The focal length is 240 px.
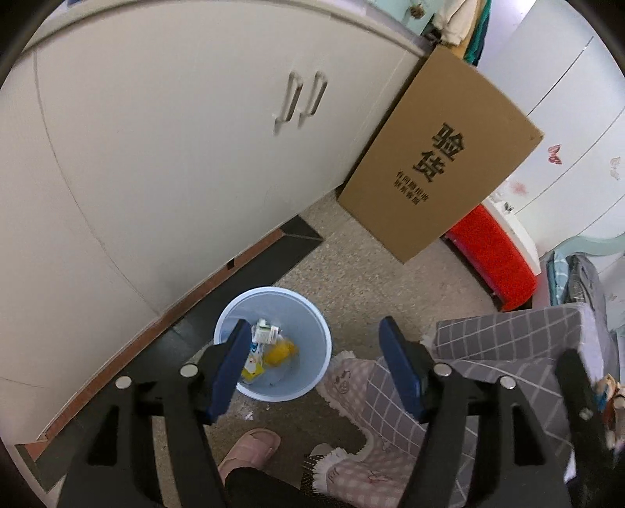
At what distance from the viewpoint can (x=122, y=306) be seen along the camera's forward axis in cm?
37.4

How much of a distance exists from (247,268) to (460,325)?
26.10 inches

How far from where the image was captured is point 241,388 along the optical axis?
398 mm

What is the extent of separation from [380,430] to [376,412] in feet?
0.117

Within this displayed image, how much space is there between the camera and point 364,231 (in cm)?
106.7

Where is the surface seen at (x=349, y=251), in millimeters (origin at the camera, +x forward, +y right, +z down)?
(982, 146, -38)

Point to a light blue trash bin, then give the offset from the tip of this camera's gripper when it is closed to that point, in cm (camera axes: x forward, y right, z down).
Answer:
(309, 313), offset (40.6, -1.1, 8.3)

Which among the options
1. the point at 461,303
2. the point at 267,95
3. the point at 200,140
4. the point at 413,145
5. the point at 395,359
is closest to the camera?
the point at 395,359

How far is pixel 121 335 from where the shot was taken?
16.83 inches

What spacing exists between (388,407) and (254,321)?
43.8cm

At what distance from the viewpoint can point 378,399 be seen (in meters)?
0.343

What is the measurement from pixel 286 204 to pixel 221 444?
0.760 meters

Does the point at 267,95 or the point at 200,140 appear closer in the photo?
the point at 200,140

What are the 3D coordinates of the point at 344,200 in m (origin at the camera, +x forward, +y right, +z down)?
(1.065, 0.138, -0.277)

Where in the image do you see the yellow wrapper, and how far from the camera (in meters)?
(278, 353), 0.608 meters

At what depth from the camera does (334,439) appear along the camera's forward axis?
612mm

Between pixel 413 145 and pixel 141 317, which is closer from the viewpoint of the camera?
pixel 141 317

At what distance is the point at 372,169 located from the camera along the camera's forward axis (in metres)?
0.883

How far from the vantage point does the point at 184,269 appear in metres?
0.508

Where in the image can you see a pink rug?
(352,375)
